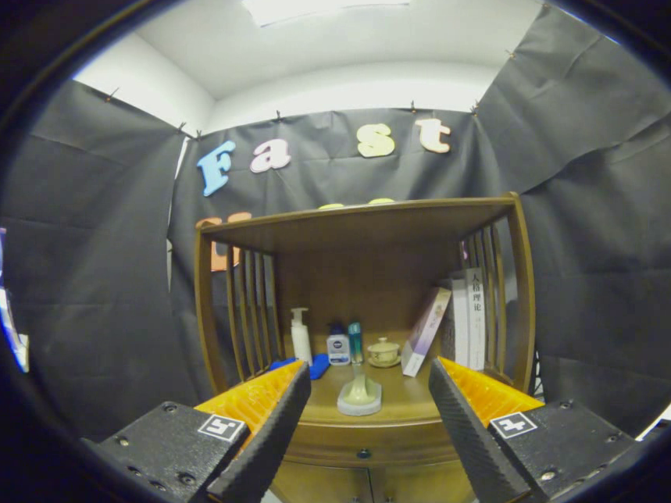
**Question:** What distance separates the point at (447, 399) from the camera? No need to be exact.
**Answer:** In this image, the depth of the point at (447, 399) is roughly 0.10 meters.

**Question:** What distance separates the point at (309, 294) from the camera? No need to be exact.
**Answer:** In this image, the depth of the point at (309, 294) is roughly 0.60 meters.

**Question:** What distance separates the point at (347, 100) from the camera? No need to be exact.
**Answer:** In this image, the depth of the point at (347, 100) is roughly 1.15 meters.

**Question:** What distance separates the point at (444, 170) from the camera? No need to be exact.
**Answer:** In this image, the depth of the point at (444, 170) is roughly 0.90 meters.

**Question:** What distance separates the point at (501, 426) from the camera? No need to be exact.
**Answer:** In this image, the depth of the point at (501, 426) is roughly 0.05 meters.

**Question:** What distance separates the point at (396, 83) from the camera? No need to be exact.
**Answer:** In this image, the depth of the point at (396, 83) is roughly 1.16 meters.

